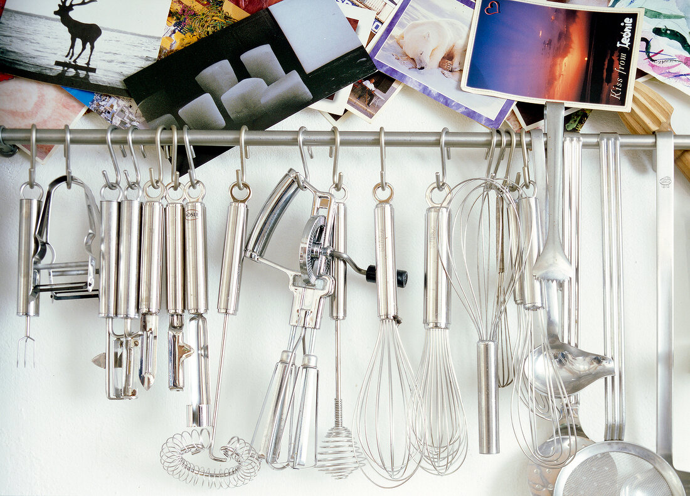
* **viewer distance to the small balloon whisk seen at [389, 376]:** 75.8cm
* **distance the small balloon whisk seen at [389, 376] to the metal utensil handle seen at [666, 294]:** 25.2cm
* **the metal utensil handle seen at [666, 294] depth estimate:** 75.3cm
